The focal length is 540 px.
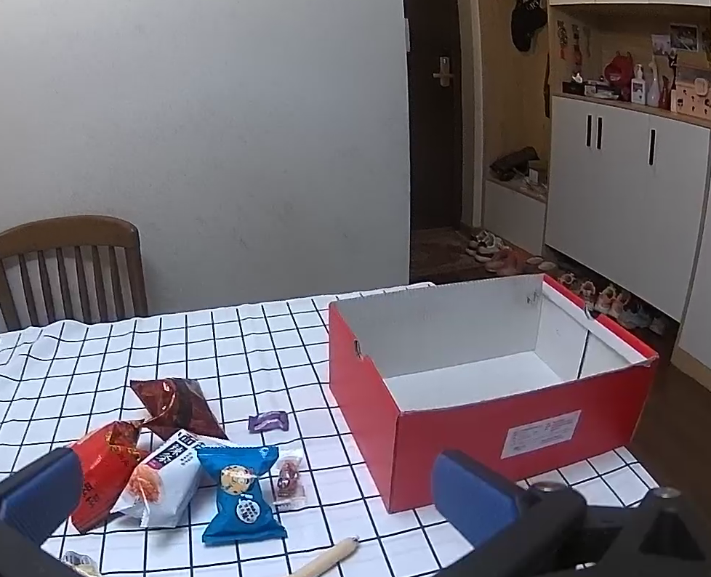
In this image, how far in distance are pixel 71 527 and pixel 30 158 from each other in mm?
1055

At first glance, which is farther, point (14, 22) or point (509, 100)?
point (509, 100)

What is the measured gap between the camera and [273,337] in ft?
2.256

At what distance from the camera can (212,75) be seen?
120.9 centimetres

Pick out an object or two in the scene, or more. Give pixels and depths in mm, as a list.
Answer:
- empty red box (483, 425): 397 mm
- door (432, 73): 2947 mm

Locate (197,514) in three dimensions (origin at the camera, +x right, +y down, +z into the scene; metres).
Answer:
(-0.127, 0.188, 0.409)

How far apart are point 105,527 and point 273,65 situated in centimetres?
114.9

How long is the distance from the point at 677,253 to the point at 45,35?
2.178 meters

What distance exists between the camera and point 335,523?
406 millimetres

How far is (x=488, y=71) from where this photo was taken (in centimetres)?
287.5

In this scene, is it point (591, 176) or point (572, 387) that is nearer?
point (572, 387)

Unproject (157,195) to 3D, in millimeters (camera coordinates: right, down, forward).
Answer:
(-483, -238, 1265)

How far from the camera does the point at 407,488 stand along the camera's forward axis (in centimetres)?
40.7

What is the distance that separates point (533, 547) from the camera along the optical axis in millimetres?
72

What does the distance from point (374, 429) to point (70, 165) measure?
108.8 cm

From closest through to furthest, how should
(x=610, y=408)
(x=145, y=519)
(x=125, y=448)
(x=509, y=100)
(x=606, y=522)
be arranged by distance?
(x=606, y=522) → (x=145, y=519) → (x=125, y=448) → (x=610, y=408) → (x=509, y=100)

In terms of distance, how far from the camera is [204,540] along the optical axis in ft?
1.231

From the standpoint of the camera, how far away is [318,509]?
0.420 meters
